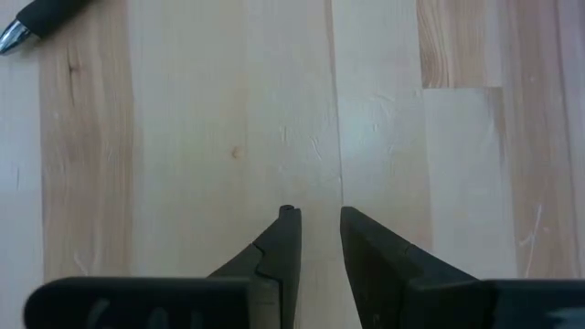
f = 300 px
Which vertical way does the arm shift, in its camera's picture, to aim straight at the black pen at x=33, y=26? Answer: up
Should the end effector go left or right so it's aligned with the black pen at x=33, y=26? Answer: left
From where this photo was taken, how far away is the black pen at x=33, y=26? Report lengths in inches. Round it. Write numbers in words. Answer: five inches
